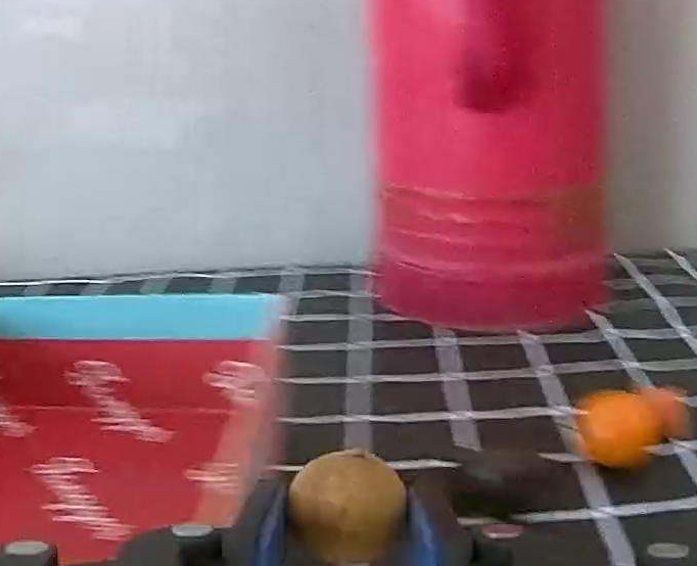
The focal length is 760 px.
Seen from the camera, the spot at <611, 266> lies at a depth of 0.508 m.
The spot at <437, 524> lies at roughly 0.115 m from the camera.
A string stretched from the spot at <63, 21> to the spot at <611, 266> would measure 0.431 m.
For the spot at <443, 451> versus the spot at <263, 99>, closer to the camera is the spot at <443, 451>.
